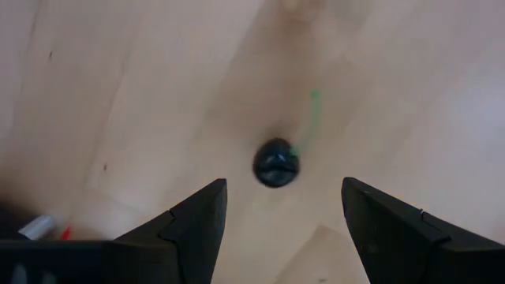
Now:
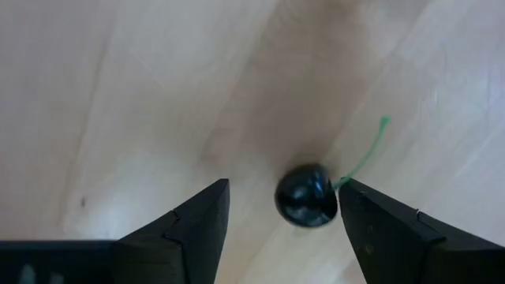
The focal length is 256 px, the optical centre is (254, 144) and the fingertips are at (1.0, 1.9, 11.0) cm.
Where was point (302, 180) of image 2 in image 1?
[272, 152]
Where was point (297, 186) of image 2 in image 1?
[269, 156]
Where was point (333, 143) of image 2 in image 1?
[295, 123]
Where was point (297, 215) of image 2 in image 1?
[269, 177]
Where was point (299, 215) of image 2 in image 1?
[270, 177]
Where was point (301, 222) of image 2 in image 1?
[269, 182]
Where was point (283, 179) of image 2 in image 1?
[257, 149]
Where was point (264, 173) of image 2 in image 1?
[244, 145]
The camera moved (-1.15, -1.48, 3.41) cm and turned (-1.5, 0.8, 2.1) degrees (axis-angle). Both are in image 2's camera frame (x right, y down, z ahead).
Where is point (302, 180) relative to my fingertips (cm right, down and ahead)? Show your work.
Match in image 1: (272, 152)
Lens distortion: small
Without the rotation = (272, 152) rotated by (1.5, -0.8, -2.1) degrees = (269, 145)
Disparity in y = 145 − 180 = -35 px
Pixels from centre = 145 − 144 = 1 px
Depth = (focal length × move down − pixels from centre × move ahead) ÷ disparity = (256 × (-1.48) − 1 × 3.41) ÷ (-35) = (-378.88 − 3.41) ÷ (-35) = -382.29 ÷ (-35) = 10.9 cm
Right of the camera = (x − centre x) × depth ÷ focal length = (302 − 254) × 10.9 ÷ 256 = 2.0 cm
Down from the camera = (y − centre y) × depth ÷ focal length = (180 − 144) × 10.9 ÷ 256 = 1.5 cm
Offset = (right, down, depth) − fingertips = (2.0, 1.5, 10.9) − (1.0, 1.9, 11.0) = (1.0, -0.4, -0.1) cm
Would closing now pinch that exact spot? yes
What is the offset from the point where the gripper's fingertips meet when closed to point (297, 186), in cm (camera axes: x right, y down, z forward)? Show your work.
Match in image 1: (269, 156)
Lens distortion: small
Without the rotation = (269, 156) rotated by (1.5, -0.8, -2.1) degrees = (266, 149)
Disparity in y = 149 − 186 = -37 px
Pixels from centre = 149 − 144 = 5 px
Depth = (focal length × move down − pixels from centre × move ahead) ÷ disparity = (256 × (-1.48) − 5 × 3.41) ÷ (-37) = (-378.88 − 17.05) ÷ (-37) = -395.93 ÷ (-37) = 10.7 cm
Right of the camera = (x − centre x) × depth ÷ focal length = (297 − 254) × 10.7 ÷ 256 = 1.8 cm
Down from the camera = (y − centre y) × depth ÷ focal length = (186 − 144) × 10.7 ÷ 256 = 1.8 cm
Offset = (right, down, depth) − fingertips = (1.8, 1.8, 10.7) − (1.0, 1.9, 11.0) = (0.8, -0.1, -0.3) cm
Would closing now pinch that exact spot? yes
